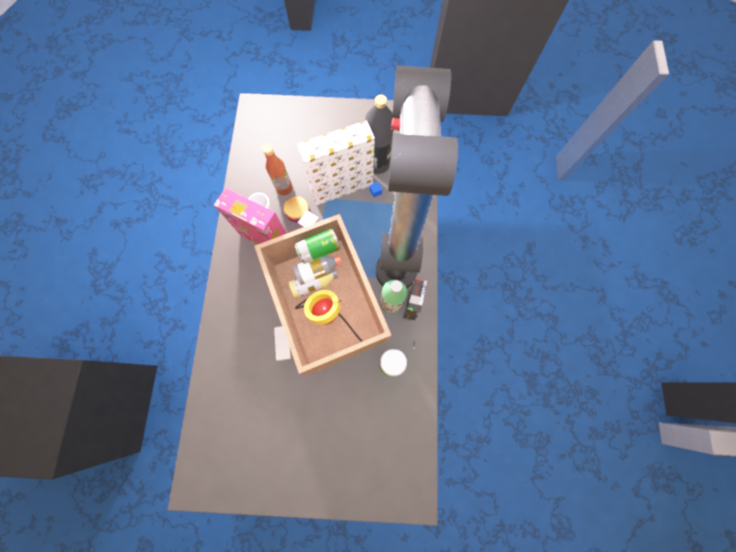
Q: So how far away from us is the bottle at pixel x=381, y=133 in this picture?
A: Close to 110.0 cm.
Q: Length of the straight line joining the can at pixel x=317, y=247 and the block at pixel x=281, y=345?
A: Approximately 31.8 cm.
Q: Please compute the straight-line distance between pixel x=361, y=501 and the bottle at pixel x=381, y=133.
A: I get 105.3 cm.
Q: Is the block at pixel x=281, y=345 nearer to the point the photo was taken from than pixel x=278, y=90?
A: yes
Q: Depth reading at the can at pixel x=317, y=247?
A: 105.7 cm, roughly.
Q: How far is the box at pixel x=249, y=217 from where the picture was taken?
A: It's roughly 102.5 cm from the lens.
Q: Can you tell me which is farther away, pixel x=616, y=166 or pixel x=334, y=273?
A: It's pixel x=616, y=166.
